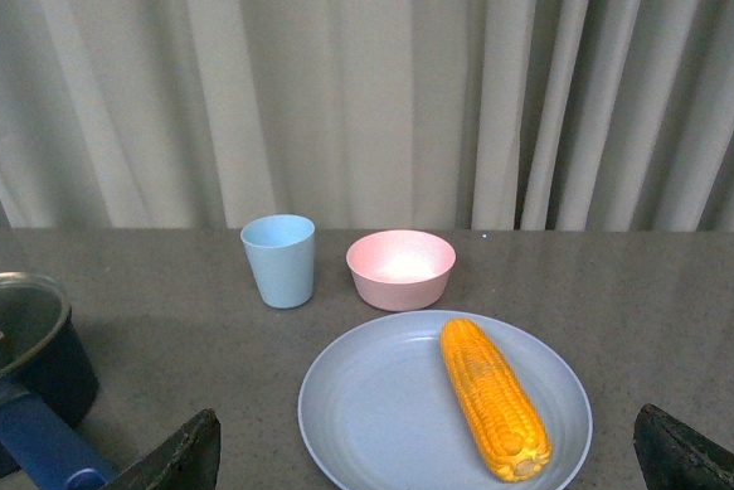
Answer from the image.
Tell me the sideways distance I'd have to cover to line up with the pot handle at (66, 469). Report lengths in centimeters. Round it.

Estimate: 18 centimeters to the left.

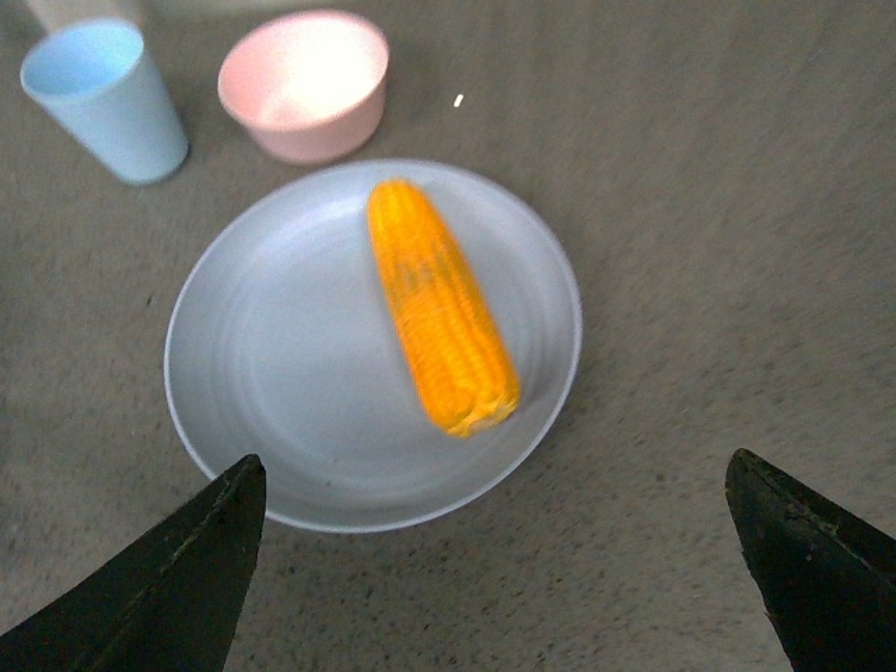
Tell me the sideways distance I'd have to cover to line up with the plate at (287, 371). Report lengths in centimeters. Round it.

Estimate: 10 centimeters to the left.

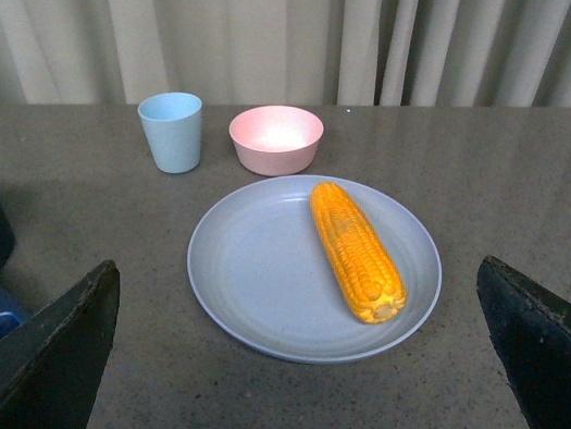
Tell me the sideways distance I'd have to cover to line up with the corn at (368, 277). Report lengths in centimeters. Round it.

Estimate: 8 centimeters to the right.

